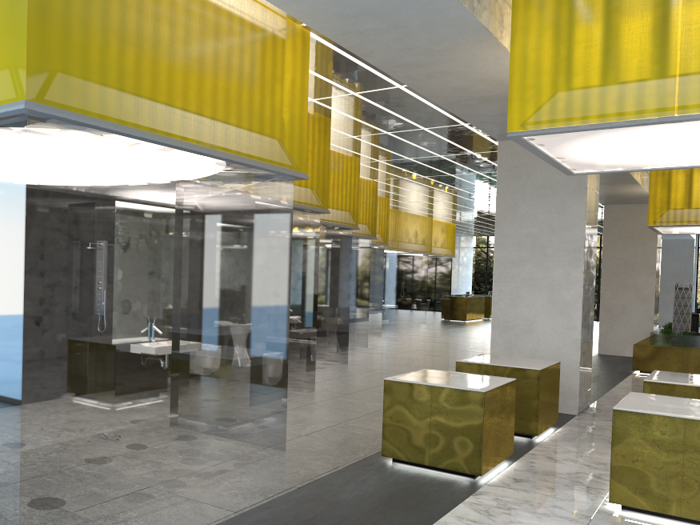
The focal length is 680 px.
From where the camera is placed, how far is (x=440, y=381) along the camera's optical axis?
31.5ft

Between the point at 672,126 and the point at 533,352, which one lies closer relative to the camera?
the point at 672,126

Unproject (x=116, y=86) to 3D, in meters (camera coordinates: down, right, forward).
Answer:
(-1.74, -2.24, 6.41)

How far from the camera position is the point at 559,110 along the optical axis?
322 inches

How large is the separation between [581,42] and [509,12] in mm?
1486

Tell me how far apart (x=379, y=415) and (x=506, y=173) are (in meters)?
5.71

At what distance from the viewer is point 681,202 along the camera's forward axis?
21.2 meters

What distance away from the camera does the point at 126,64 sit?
6.54 metres

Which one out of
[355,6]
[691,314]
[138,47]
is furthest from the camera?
[691,314]

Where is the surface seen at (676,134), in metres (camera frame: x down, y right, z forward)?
(-1.36, 3.40, 8.57)

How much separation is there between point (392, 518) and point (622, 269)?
2199 centimetres

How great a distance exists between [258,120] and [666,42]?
426 centimetres

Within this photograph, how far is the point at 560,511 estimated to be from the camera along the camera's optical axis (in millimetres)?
8195

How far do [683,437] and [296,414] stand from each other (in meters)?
6.11

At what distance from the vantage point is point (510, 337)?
1499cm

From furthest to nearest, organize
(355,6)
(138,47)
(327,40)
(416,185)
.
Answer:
(416,185)
(327,40)
(355,6)
(138,47)

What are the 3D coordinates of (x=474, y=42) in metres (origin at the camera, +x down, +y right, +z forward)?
(-2.63, 1.42, 8.92)

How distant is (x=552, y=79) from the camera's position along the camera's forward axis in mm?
8217

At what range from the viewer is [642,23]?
7.88 m

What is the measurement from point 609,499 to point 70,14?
7598 mm

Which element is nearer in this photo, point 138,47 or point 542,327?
point 138,47

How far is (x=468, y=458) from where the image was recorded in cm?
905
